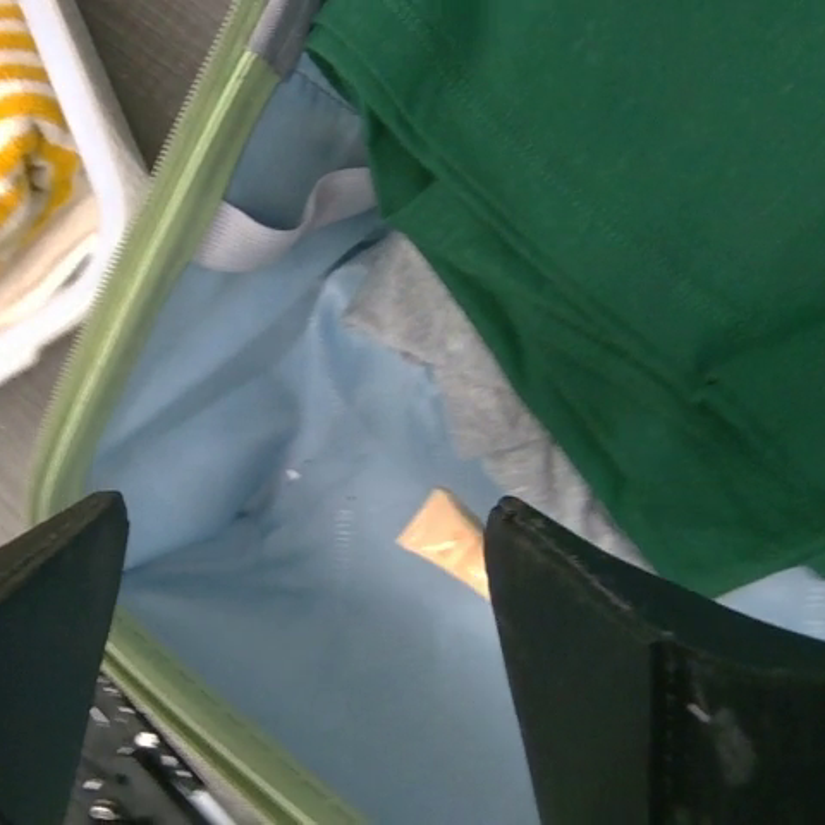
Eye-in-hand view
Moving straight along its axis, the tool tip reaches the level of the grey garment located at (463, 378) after 10 centimetres.
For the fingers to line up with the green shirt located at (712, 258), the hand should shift 12 centimetres to the right.
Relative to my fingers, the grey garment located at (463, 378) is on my right.
